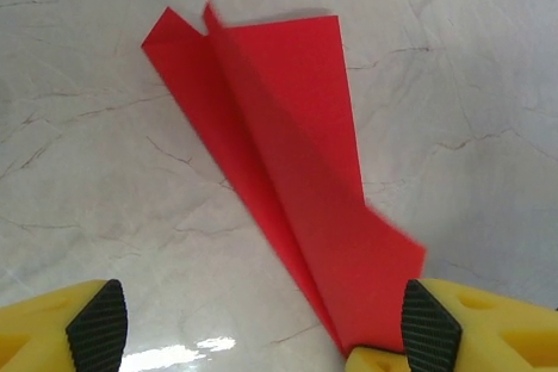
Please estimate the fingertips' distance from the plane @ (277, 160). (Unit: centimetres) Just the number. 8.1
